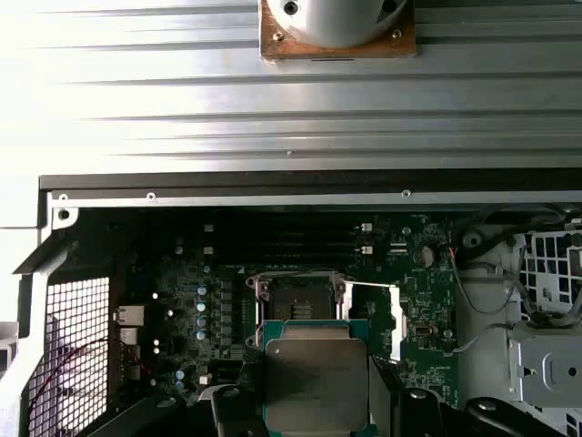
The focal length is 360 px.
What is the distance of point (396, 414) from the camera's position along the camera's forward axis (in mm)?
104

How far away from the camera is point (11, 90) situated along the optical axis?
380 mm

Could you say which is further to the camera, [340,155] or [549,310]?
[340,155]

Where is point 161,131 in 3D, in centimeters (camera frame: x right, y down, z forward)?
(-13.5, -9.5, 37.1)

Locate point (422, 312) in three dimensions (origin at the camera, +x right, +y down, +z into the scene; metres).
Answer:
(0.121, 0.083, 0.332)

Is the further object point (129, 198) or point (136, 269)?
point (136, 269)

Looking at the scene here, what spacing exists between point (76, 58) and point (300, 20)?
24.2 centimetres

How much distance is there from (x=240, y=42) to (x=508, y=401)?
17.50 inches

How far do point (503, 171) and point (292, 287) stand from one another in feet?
0.665

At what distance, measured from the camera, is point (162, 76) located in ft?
1.234

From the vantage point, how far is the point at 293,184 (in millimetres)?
193

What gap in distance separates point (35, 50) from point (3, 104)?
0.219ft

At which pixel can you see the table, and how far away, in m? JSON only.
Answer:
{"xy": [110, 83], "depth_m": 0.377}

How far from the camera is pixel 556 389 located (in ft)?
0.803

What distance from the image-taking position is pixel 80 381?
10.57 inches

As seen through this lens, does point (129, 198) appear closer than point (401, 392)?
No

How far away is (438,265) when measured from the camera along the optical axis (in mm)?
335

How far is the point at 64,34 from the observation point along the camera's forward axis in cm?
38.3
